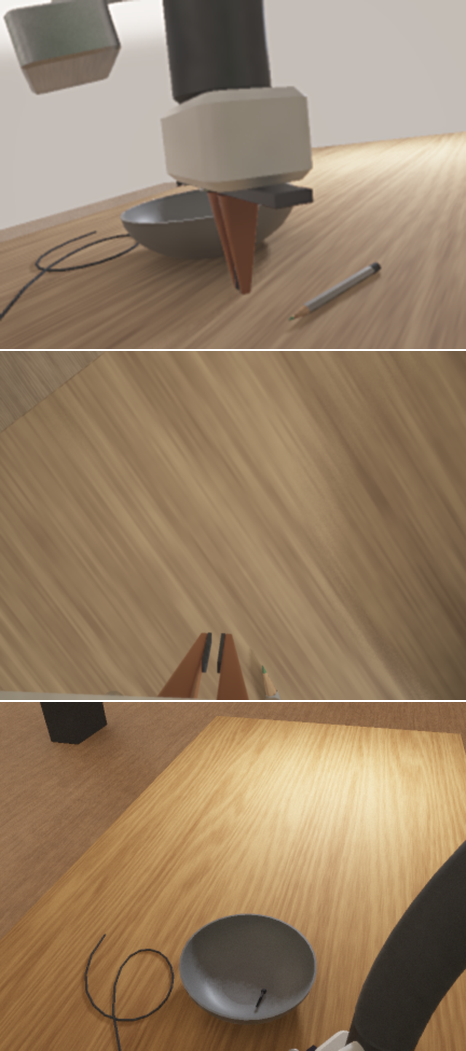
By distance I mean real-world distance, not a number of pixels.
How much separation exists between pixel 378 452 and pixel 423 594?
79mm

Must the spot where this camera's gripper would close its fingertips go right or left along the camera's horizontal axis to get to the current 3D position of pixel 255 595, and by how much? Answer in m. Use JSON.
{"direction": "right", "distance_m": 0.019}

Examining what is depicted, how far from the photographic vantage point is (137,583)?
168 millimetres

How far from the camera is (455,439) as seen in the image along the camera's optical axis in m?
0.15

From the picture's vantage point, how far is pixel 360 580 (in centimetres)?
16.3

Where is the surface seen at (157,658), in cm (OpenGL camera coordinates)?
(-4.3, -7.5, -17.3)

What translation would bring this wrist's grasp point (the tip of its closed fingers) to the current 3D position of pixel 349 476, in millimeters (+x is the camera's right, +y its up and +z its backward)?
(66, 71, -29)

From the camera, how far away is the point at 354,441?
154mm

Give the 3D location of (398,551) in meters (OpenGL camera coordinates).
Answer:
(0.086, -0.013, -0.160)

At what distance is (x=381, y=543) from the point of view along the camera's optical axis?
16.0cm

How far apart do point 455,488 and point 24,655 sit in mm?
252

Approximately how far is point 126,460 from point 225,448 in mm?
52

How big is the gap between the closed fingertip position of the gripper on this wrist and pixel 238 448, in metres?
0.09

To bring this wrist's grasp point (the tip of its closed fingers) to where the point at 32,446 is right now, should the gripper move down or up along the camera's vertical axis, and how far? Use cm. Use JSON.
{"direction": "up", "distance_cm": 8.8}

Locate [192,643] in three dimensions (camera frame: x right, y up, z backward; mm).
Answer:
(-23, -66, -171)

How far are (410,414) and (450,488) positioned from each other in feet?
0.14

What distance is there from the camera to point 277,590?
165 millimetres

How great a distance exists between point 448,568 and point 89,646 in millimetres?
199

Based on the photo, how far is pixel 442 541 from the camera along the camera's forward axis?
158 millimetres

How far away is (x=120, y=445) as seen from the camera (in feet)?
0.52

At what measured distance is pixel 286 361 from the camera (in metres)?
0.15

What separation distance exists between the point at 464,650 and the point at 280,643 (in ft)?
0.32
